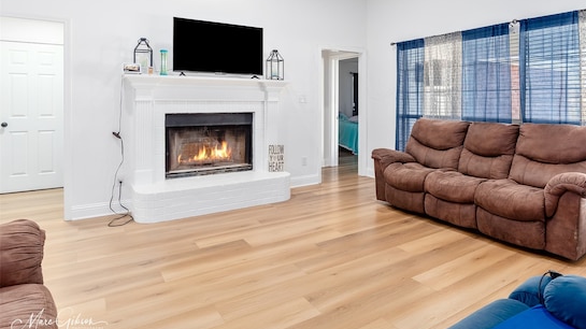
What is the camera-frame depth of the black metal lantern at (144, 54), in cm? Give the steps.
Edge pixels: (143, 37), (143, 72)
Actual size across the view ≈ 39.6 cm
Size in the image = 72 − 37 = 35 px
Focal length ≈ 370 px
Depth = focal length × actual size ÷ size in the image = 370 × 39.6 ÷ 35 = 418.6 cm
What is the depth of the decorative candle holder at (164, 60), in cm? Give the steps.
Edge pixels: (163, 48), (163, 75)
Actual size across the view ≈ 30.0 cm
Size in the image = 75 − 48 = 27 px
Depth = focal length × actual size ÷ size in the image = 370 × 30.0 ÷ 27 = 411.1 cm
